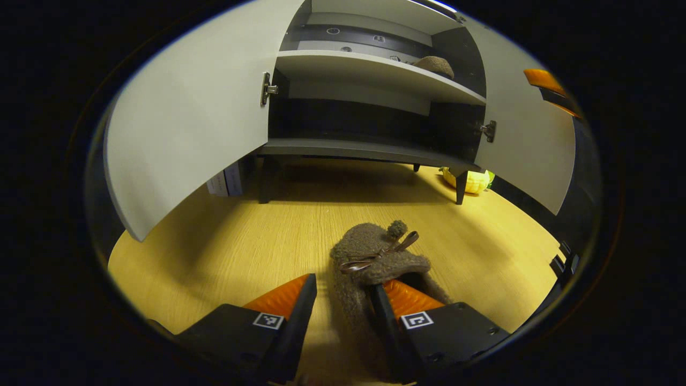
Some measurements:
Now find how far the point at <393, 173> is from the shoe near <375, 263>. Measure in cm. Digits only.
46.9
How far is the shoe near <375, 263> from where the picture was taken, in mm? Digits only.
130
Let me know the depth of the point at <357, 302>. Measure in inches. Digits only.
4.5
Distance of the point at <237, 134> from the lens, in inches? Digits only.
5.9
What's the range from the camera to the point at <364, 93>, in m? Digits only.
0.461
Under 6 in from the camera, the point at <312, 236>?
No
